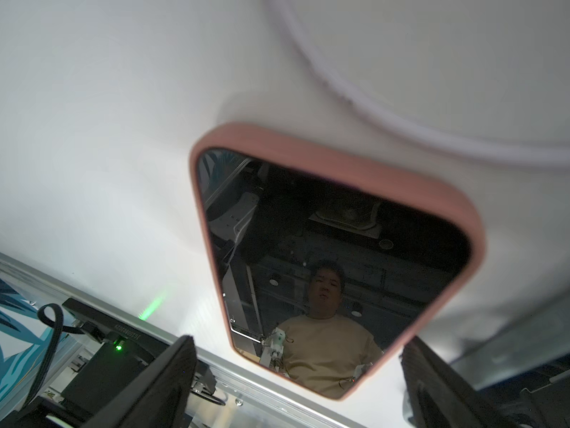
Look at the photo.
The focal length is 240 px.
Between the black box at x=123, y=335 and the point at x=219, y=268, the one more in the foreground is the point at x=219, y=268.
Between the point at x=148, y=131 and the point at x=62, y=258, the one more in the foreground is the point at x=148, y=131.
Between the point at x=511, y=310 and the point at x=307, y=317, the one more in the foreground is the point at x=511, y=310.
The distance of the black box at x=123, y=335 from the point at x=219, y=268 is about 23.1cm.
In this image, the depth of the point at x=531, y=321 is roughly 6.5cm.
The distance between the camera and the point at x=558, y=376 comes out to 6.0cm.
